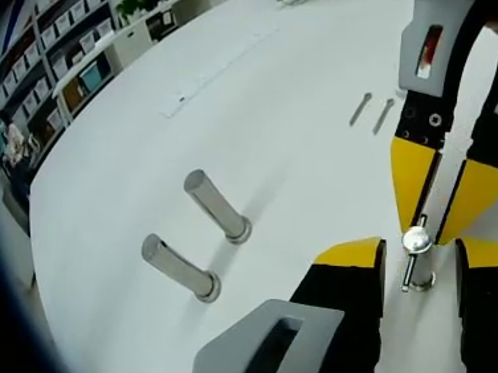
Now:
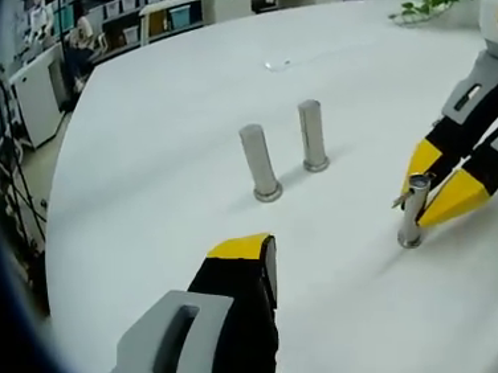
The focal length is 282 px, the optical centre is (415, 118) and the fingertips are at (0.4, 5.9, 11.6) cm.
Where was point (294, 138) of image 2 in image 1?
[199, 219]
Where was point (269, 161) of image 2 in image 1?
[185, 261]
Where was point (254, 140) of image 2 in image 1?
[156, 251]
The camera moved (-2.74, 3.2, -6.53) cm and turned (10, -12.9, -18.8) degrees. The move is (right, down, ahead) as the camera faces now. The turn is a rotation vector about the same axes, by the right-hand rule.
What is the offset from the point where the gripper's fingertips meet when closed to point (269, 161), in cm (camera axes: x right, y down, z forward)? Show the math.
In image 1: (185, 261)
Lens distortion: too large to triangulate
Estimated depth ≈ 20.2 cm
Right of the camera ≈ -11.7 cm
Down from the camera ≈ 3.5 cm
From the fingertips = (right, down, depth) - fingertips = (-11.7, 3.5, 20.2) - (0.4, 5.9, 11.6) = (-12.1, -2.4, 8.6) cm
Between the fingers? no
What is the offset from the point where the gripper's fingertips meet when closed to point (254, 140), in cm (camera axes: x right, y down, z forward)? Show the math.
In image 1: (156, 251)
Lens distortion: too large to triangulate
Estimated depth ≈ 18.3 cm
Right of the camera ≈ -11.8 cm
Down from the camera ≈ 1.7 cm
From the fingertips = (right, down, depth) - fingertips = (-11.8, 1.7, 18.3) - (0.4, 5.9, 11.6) = (-12.2, -4.2, 6.7) cm
Between the fingers? no
